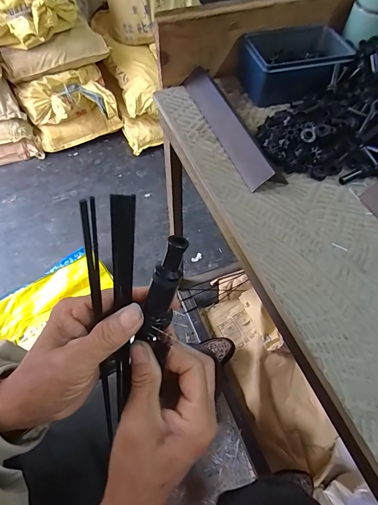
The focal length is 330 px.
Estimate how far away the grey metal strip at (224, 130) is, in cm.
44.2
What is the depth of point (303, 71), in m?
0.460
